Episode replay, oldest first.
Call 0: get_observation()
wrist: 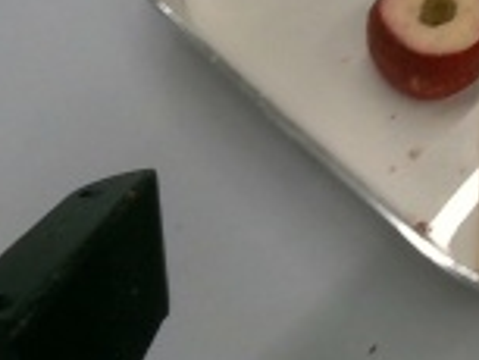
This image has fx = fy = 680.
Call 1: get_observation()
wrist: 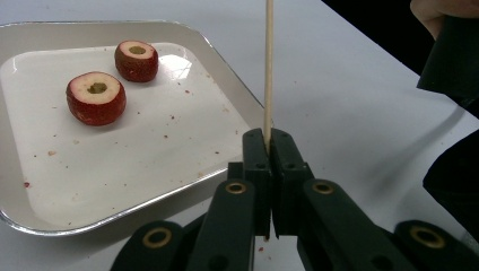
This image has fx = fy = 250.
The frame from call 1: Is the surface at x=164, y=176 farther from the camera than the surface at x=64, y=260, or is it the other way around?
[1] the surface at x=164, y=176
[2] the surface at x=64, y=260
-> 1
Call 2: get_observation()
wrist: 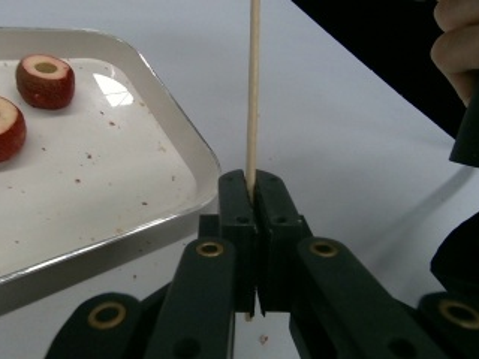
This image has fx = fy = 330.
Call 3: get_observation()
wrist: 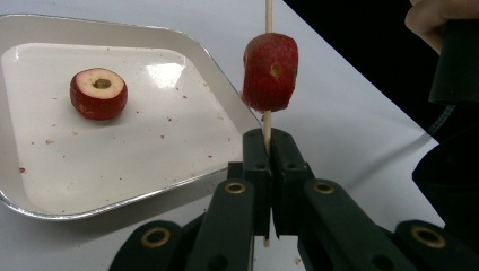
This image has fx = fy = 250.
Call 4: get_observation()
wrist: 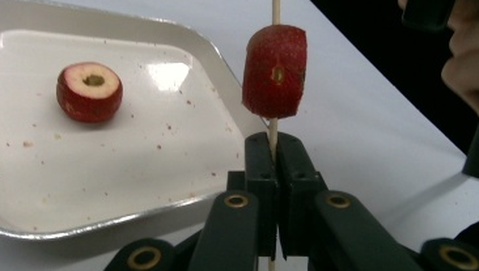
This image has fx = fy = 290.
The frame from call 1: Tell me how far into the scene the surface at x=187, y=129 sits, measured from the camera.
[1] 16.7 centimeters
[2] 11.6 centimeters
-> 1
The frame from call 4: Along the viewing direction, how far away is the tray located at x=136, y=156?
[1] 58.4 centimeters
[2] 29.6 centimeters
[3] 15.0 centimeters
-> 3
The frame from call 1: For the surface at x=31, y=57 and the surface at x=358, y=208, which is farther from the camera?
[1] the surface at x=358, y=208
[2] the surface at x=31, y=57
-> 2
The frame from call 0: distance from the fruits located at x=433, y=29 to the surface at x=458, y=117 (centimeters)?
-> 2.4 centimeters
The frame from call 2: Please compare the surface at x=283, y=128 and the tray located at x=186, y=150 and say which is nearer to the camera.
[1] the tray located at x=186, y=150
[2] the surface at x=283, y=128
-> 1
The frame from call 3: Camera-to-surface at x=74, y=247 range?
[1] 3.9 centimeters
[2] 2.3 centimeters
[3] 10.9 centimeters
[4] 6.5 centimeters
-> 3
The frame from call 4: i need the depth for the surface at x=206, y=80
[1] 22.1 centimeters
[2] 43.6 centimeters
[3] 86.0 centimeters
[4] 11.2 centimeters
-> 1
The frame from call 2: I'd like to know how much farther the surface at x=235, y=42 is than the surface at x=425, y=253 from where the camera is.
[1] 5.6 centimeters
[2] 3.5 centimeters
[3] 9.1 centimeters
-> 3
